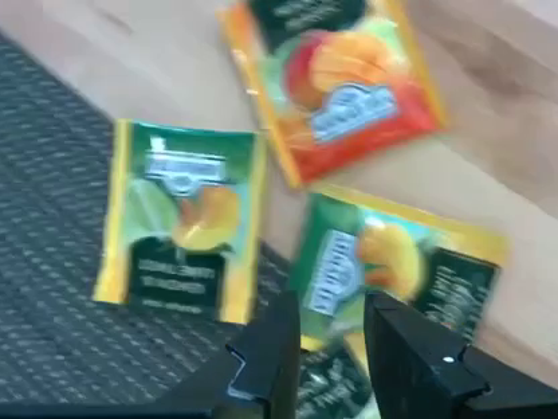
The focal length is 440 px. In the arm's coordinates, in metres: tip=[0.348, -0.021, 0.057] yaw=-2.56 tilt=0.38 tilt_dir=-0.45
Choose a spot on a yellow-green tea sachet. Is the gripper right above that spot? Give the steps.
Yellow-green tea sachet: at (396, 273)
Where the gripper would land: (356, 280)
Gap right in the image ≈ 0.015 m
Gap up in the image ≈ 0.002 m
Image right, in the arm's axes = (cos(yaw), sin(yaw)) = (cos(-2.56), sin(-2.56)) = (-0.836, -0.549)
Image up, in the arm's axes = (-sin(yaw), cos(yaw)) = (0.549, -0.836)
Move = gap right × image right + gap up × image up = 0.015 × (-0.836, -0.549) + 0.002 × (0.549, -0.836) = (-0.011, -0.010) m
Target = tip + move = (0.348, -0.021) + (-0.011, -0.010) = (0.337, -0.031) m
Length of the move = √((-0.011)² + (-0.010)²) = 0.015 m
Lined up (within 0.02 m)? 0.015 < 0.02, so yes
